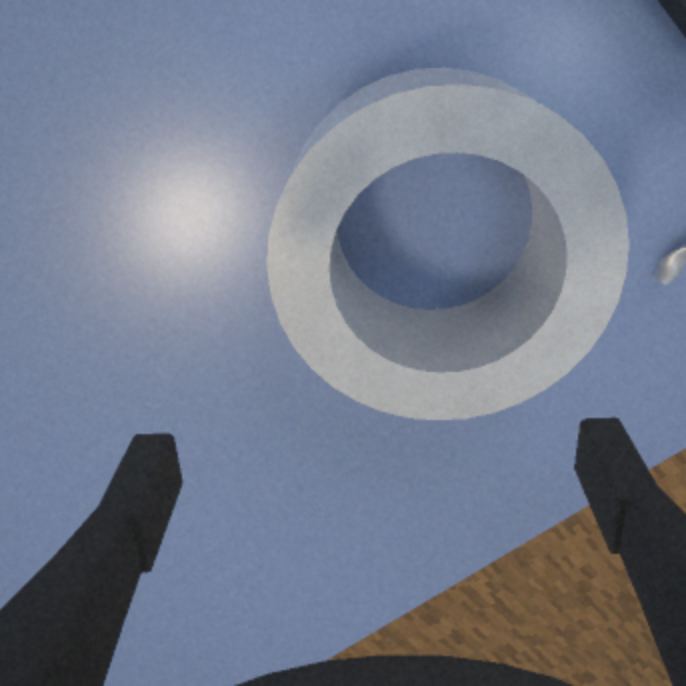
Prompt: Am I right that point (639,541) is closer to the camera than point (79,253), or not?
A: Yes
B: No
Response: A: Yes

Prompt: Please tell me the depth of point (263,455) as seen from the camera.
A: 30.2 centimetres
B: 14.5 centimetres
C: 7.0 centimetres
Response: A: 30.2 centimetres

Prompt: Where along the depth axis is point (217,255), counting from the camera?
A: 44.0 centimetres
B: 25.5 centimetres
Response: B: 25.5 centimetres

Prompt: From where the camera stands, is point (59,307) or point (301,1) closer?
A: point (301,1)
B: point (59,307)
Response: A: point (301,1)

Prompt: What's the depth to point (331,607)?
A: 34.8 centimetres
B: 66.6 centimetres
Response: A: 34.8 centimetres

Prompt: How long would a straight line from point (217,255) to point (263,455) be?
A: 4.6 centimetres
B: 9.8 centimetres
Response: B: 9.8 centimetres

Prompt: Using depth, how far is point (79,253) from point (331,607)?
A: 11.3 centimetres
B: 21.5 centimetres
Response: B: 21.5 centimetres

Prompt: Any idea how far point (639,541) is from point (59,307)?
A: 23.3 centimetres
B: 16.4 centimetres
Response: A: 23.3 centimetres

